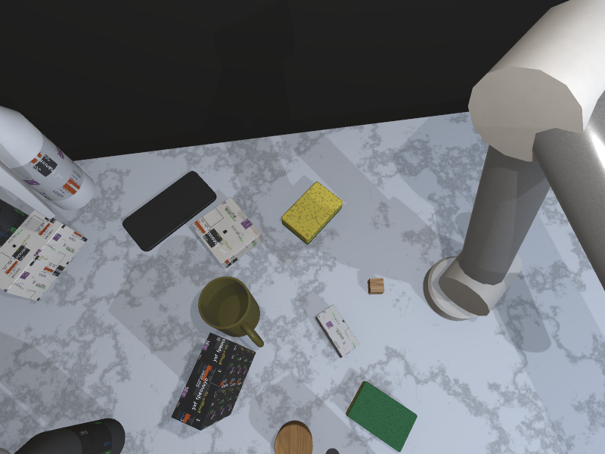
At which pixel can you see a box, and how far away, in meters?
[36,256], 0.578 meters

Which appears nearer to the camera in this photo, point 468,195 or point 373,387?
point 373,387

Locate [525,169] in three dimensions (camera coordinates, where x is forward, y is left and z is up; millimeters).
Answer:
(307, -182, 47)

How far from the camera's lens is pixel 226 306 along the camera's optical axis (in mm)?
615

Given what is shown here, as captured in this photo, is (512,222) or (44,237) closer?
(512,222)

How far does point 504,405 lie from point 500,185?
0.40 m

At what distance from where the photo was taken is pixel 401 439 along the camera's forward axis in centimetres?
52.4

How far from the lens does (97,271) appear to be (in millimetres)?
643

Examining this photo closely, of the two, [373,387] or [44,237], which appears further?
[44,237]

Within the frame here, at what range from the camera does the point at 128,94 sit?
2.314 ft

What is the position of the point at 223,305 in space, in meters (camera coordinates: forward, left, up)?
(0.616, 0.130, -0.128)

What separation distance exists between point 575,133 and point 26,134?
63.5 cm

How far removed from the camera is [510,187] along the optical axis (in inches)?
12.99

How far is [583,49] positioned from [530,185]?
0.387 ft

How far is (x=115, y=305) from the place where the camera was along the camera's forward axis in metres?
0.62

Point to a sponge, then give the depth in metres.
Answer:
[381,415], 0.534 metres

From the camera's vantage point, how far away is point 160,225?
2.179ft

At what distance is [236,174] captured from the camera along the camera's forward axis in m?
0.71

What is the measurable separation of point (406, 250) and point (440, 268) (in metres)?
0.07
